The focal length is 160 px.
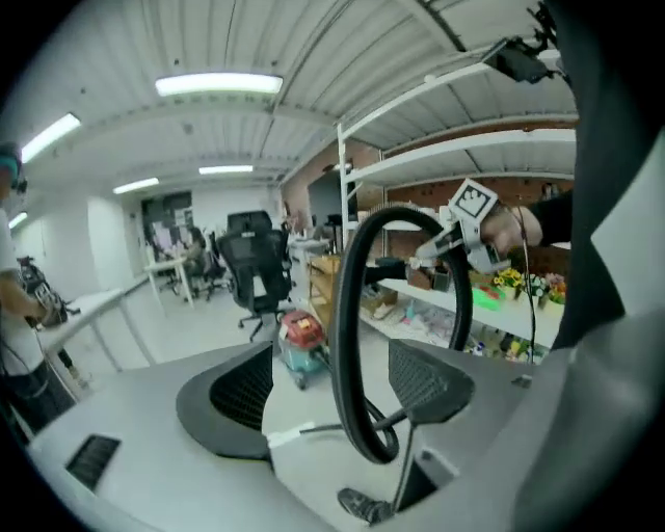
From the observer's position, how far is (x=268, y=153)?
320.0 centimetres

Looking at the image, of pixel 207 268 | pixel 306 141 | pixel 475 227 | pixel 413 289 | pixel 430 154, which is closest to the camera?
pixel 475 227

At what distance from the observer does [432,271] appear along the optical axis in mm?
914

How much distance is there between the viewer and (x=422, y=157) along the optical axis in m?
0.733

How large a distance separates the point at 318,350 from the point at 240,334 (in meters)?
1.062

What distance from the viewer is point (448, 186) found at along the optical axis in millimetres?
1130

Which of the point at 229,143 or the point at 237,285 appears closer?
the point at 237,285

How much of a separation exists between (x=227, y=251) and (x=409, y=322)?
158.5 cm

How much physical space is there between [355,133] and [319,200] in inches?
44.86

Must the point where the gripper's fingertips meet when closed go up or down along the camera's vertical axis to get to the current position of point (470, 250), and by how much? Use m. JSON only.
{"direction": "up", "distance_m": 0.079}

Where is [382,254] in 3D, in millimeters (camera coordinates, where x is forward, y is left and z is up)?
(1860, -606, 136)

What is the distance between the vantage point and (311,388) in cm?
90.2

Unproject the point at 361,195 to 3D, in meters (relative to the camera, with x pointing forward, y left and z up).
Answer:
(2.064, -0.388, 0.969)

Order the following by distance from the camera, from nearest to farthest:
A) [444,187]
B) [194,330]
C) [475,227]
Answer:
[475,227] < [444,187] < [194,330]

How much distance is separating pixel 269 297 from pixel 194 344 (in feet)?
3.439

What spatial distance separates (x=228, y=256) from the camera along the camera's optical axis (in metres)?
1.083

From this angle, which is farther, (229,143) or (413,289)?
(229,143)

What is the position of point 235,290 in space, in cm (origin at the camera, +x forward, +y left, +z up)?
(120.6, 83.6, -21.6)

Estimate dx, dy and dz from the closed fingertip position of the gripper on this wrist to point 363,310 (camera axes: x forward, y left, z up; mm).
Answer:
(1402, -289, -395)

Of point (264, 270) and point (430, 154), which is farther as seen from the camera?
point (264, 270)

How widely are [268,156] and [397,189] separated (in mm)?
3534

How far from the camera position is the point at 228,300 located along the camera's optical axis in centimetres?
218.1

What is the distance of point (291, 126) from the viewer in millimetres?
2258

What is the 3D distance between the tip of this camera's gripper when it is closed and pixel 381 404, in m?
1.072

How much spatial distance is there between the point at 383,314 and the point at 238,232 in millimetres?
1360

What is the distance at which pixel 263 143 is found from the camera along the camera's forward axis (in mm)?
2720

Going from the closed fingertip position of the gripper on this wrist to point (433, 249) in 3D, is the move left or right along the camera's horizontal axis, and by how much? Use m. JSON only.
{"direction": "right", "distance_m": 0.193}
